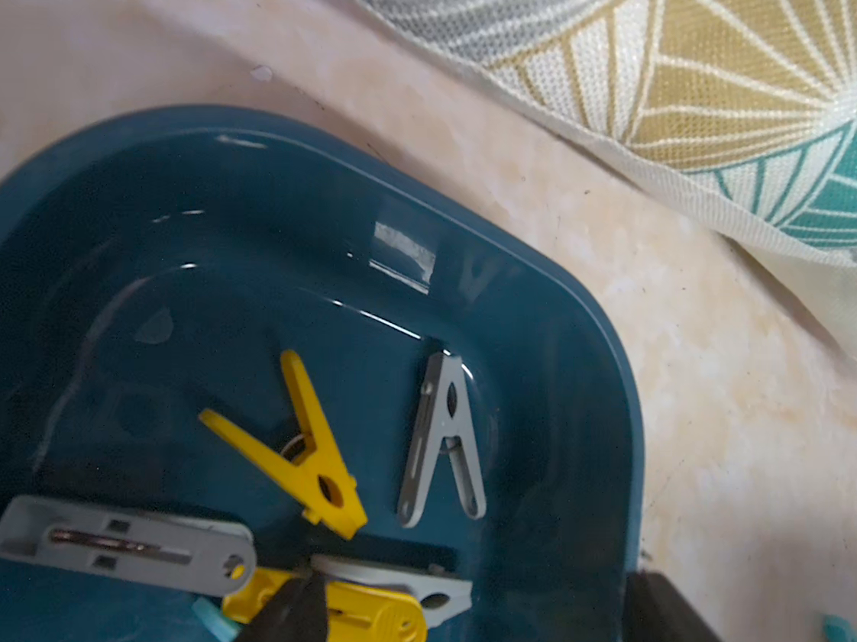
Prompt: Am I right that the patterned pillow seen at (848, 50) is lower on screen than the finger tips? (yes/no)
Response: No

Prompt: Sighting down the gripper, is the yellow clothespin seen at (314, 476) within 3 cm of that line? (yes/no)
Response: No

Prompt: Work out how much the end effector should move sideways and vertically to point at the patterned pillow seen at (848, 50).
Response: Right by 10.6 cm, up by 8.4 cm

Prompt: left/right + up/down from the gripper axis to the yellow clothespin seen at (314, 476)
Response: Left by 4.6 cm, down by 2.1 cm

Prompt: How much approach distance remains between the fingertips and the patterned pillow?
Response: 9.8 cm

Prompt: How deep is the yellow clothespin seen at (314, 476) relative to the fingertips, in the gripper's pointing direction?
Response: 5.3 cm

